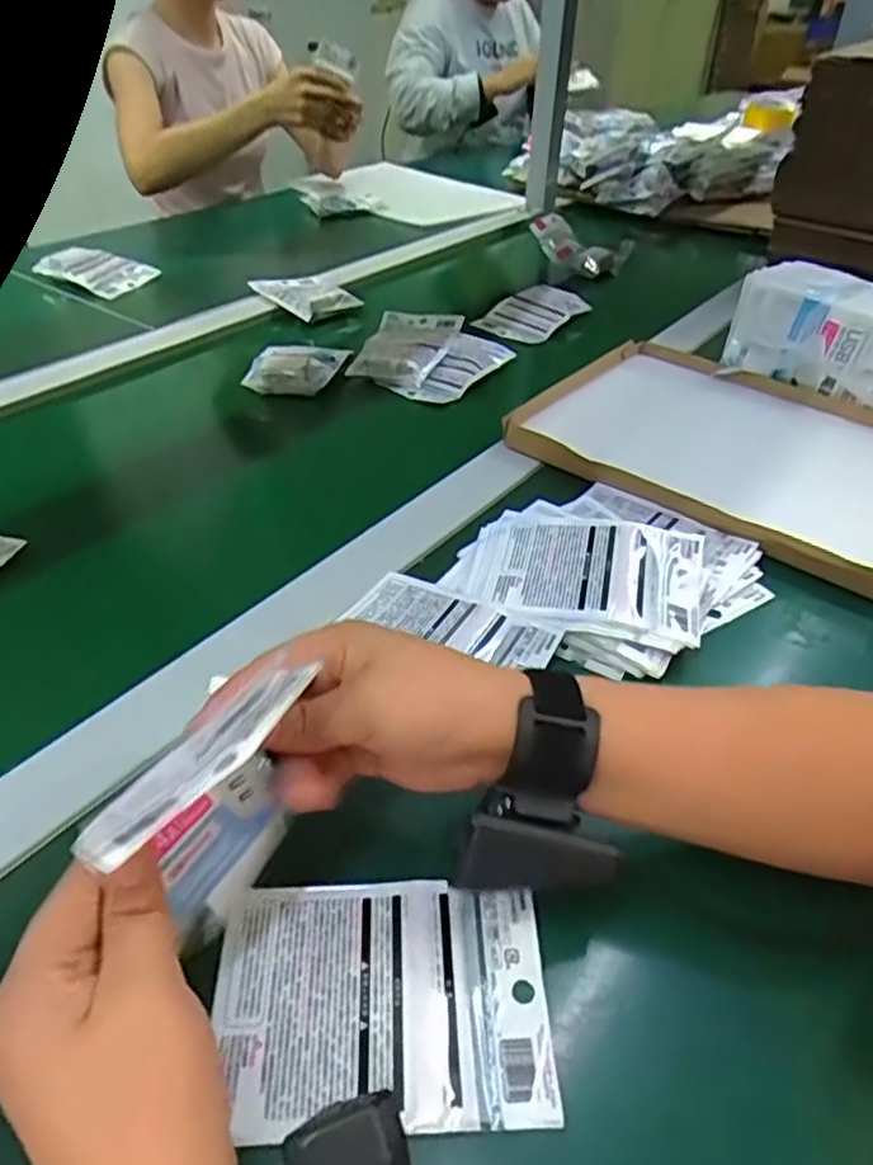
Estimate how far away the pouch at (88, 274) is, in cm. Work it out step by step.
Edge pixels: (32, 269), (160, 276)
True span ≈ 17.1 cm
Span in pixels = √((160 - 32)² + (276 - 269)²) = 128 px
Focal length ≈ 740 px
Depth = focal length · true span / span in pixels = 740 · 17.1 / 128 = 98.9 cm
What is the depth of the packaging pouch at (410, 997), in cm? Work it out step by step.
Edge pixels: (212, 1013), (549, 1013)
True span ≈ 14.2 cm
Span in pixels = 549 - 212 = 337 px
Depth = focal length · true span / span in pixels = 740 · 14.2 / 337 = 31.2 cm
